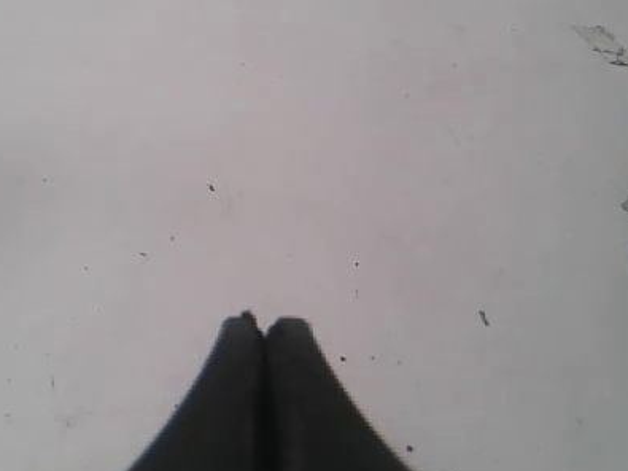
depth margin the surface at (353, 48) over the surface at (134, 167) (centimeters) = 12.1
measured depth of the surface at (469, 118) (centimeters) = 47.6
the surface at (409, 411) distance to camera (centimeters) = 31.3
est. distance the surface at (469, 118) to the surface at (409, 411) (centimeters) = 22.1
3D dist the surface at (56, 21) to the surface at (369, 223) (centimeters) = 25.3
